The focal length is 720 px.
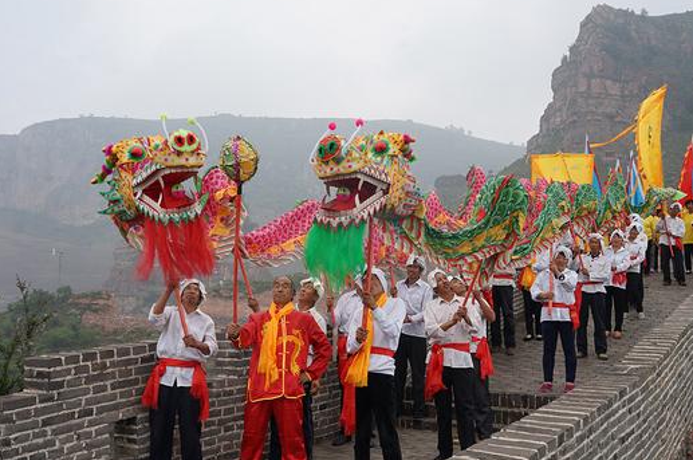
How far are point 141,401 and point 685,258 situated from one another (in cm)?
1419

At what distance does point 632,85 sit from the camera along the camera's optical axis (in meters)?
71.1

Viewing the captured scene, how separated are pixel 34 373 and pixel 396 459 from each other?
253cm

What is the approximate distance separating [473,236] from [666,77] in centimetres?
7217

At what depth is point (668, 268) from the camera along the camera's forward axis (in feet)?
48.9

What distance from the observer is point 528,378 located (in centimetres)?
850

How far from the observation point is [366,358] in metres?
4.99

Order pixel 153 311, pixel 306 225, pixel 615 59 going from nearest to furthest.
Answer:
pixel 153 311
pixel 306 225
pixel 615 59

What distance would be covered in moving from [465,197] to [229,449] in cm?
474

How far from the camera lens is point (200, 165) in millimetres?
5110

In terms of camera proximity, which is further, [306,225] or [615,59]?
[615,59]

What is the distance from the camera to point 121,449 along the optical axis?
536 cm

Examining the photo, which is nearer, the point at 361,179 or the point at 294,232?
the point at 361,179

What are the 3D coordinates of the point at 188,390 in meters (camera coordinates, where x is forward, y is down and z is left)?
(5.24, 1.18, 1.16)

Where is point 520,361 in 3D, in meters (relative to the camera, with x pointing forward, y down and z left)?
(9.62, 1.76, -2.34)

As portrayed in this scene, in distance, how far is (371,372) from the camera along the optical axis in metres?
5.06

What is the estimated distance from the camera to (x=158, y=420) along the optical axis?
5.20 m

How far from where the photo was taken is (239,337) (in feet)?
16.8

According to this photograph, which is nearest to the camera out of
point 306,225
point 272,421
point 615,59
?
point 272,421

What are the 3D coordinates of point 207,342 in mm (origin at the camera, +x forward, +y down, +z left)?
(5305, 838, 1038)

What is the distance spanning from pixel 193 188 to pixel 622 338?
760 centimetres

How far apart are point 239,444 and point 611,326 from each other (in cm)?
728

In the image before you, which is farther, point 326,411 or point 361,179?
point 326,411
